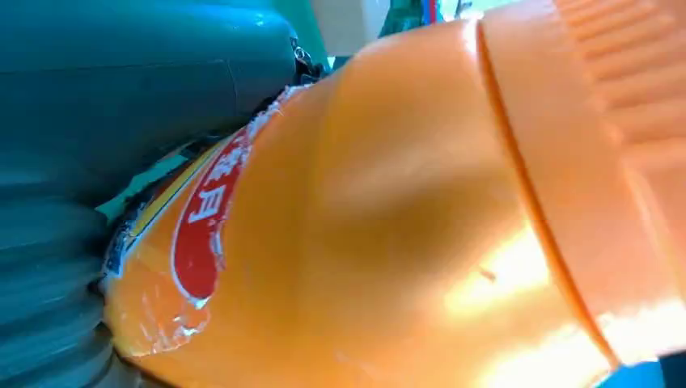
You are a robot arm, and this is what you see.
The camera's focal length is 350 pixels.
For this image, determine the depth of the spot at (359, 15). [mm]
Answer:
711 mm
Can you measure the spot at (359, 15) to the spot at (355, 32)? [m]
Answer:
0.04 m
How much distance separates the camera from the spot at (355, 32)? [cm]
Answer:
74 cm
